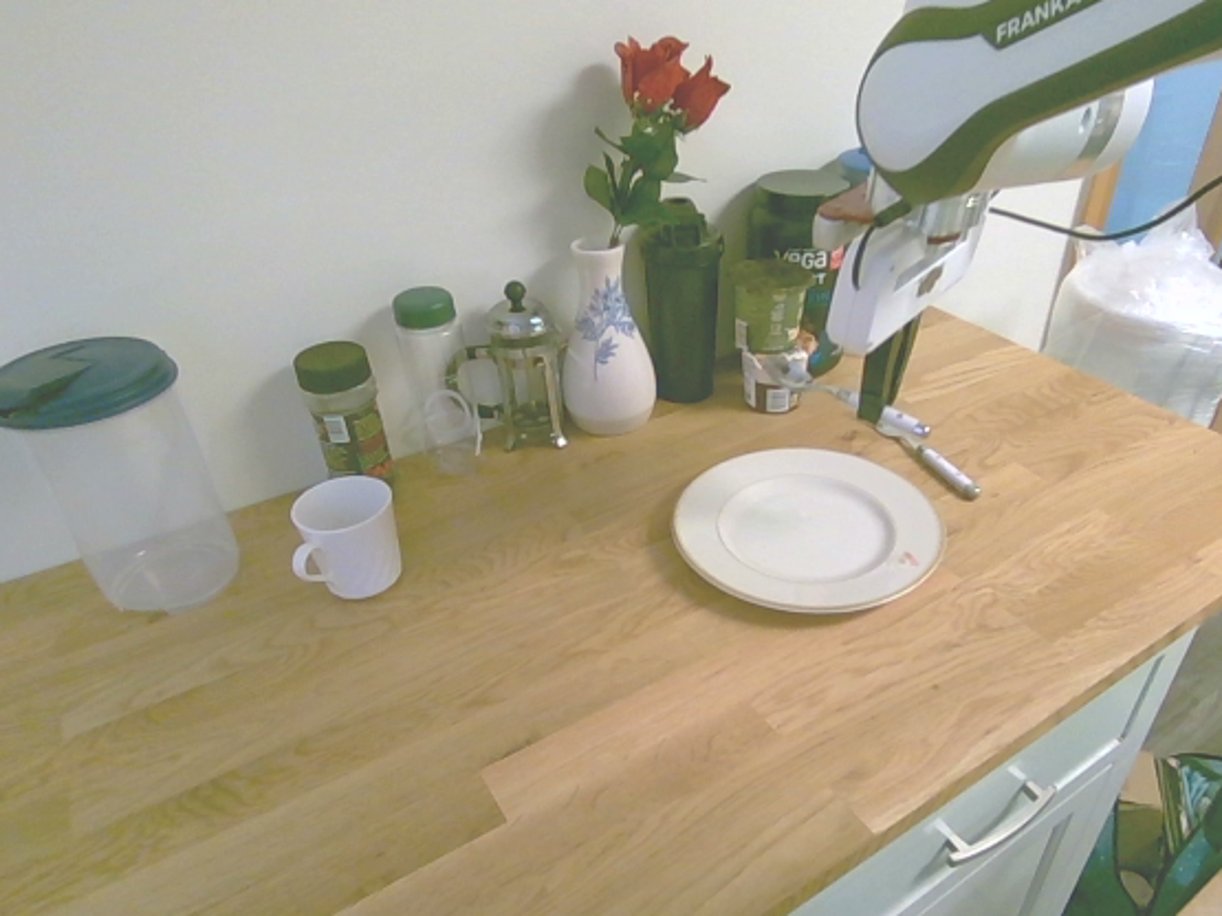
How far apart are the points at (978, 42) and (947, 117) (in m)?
0.037
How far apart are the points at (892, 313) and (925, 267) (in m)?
0.051
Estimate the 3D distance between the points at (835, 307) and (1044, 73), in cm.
23.2
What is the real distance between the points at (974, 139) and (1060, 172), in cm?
10.4
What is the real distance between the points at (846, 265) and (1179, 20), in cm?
26.9
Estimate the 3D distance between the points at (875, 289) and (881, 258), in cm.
2.1
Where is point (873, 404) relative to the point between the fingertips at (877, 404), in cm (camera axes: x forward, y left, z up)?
-1.0, 0.6, -0.1
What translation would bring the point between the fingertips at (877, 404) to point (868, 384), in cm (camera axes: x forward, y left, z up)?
-2.0, 1.2, 1.4
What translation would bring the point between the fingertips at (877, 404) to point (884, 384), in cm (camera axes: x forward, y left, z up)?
-3.1, 0.1, 1.3
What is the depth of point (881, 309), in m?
0.629
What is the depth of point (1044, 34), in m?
0.410
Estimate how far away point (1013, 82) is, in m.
0.429
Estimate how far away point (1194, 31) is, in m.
0.363
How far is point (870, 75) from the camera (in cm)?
49.5
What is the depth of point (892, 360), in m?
0.715
